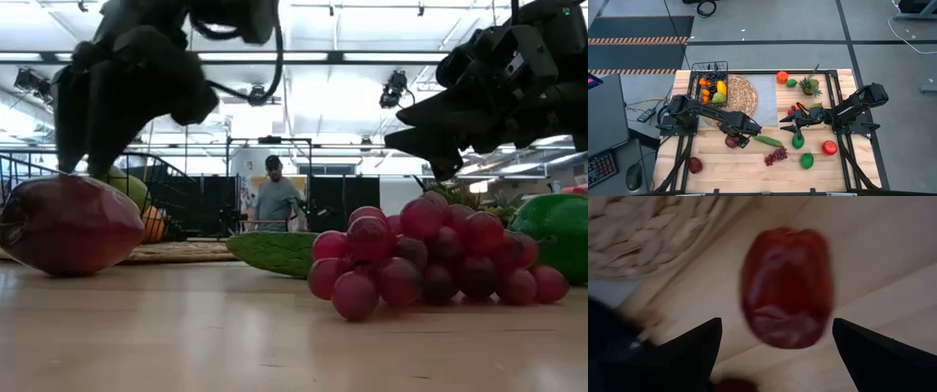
> Report the fruit at (x=787, y=285)'s offset above or below the gripper's aim line in the tool frame. Give it in inches. Format: JSON Use signs: + is down.
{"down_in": -0.9}
> How far forward, along the gripper's axis, is the fruit at (x=787, y=285) from the tips of the jaws, in inches? Format: JSON
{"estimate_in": 0.4}
> Could you tell me how far to the left or right the fruit at (x=787, y=285) is from the fingers, in inches? Format: JSON Count right as positive.
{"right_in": 0.2}
